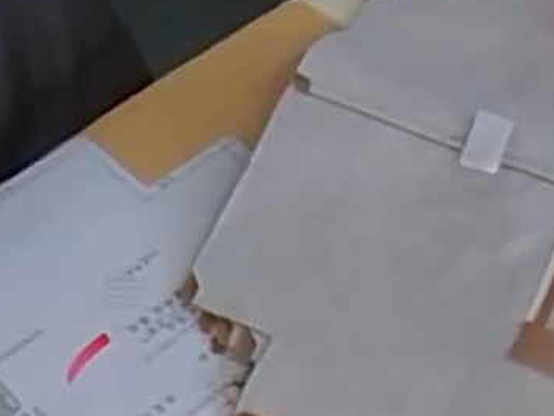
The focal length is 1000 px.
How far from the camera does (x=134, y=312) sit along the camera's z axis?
47.6cm

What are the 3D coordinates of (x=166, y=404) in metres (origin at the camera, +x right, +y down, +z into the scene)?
(-0.049, 0.087, 0.449)

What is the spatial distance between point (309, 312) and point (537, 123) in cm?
15.4

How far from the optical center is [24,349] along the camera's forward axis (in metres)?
0.469

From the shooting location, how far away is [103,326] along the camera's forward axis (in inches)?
18.68

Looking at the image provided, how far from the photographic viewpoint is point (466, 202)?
1.547 ft

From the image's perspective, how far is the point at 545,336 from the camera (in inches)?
17.15

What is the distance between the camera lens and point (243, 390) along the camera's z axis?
446mm

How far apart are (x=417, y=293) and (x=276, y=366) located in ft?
0.236

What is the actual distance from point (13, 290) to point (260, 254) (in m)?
0.120

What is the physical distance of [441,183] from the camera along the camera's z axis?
1.570ft

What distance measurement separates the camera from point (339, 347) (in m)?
0.447

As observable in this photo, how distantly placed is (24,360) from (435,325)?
187 mm

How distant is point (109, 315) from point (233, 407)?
3.06 inches

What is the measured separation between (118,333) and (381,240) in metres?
0.130

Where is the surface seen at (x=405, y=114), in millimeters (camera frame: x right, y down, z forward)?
(65, -47, 500)

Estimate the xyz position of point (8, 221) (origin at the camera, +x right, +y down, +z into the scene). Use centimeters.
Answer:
(-13.4, 0.7, 51.7)

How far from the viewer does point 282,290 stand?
468mm
